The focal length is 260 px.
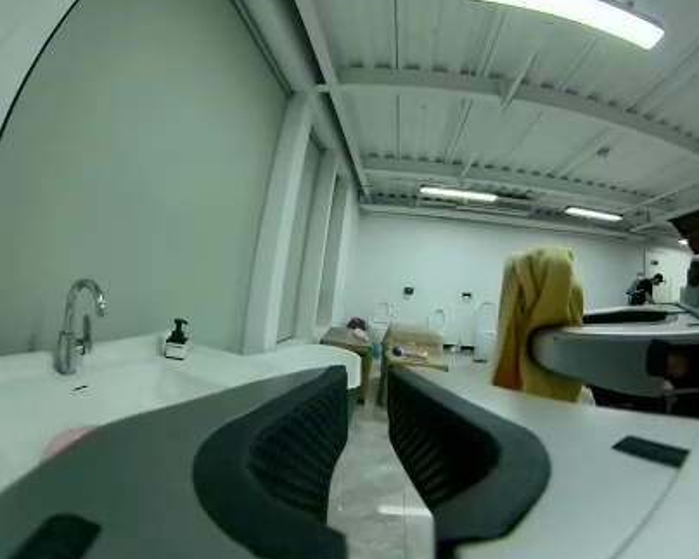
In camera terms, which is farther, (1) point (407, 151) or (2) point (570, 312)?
(1) point (407, 151)

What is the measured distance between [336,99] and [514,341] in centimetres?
260.5

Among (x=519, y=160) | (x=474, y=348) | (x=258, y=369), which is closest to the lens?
(x=258, y=369)

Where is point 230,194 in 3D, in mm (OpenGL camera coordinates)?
(-732, 500, -1471)

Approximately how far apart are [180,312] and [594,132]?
394.6 cm

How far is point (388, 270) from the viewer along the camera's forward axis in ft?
15.440

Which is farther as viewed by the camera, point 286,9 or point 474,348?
point 474,348

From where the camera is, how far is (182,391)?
786mm

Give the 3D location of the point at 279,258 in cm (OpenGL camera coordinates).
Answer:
(-53.1, 15.0, -195.2)

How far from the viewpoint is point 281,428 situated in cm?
7.4

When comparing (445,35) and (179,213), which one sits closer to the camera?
(179,213)

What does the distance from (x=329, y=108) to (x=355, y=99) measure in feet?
0.944

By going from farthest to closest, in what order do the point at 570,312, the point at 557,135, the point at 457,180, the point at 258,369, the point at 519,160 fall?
1. the point at 457,180
2. the point at 519,160
3. the point at 557,135
4. the point at 258,369
5. the point at 570,312

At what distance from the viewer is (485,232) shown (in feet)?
14.528

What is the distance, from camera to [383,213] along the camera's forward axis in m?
4.753

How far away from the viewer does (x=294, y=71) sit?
5.289ft

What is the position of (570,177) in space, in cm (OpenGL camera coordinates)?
(328.2, 140.9, -293.6)

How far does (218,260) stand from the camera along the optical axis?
1480mm

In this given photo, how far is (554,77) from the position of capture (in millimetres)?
1409

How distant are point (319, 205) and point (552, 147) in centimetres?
294.6

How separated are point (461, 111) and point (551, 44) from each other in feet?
3.651

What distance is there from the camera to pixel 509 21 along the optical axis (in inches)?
41.73

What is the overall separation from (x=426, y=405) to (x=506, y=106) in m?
2.510
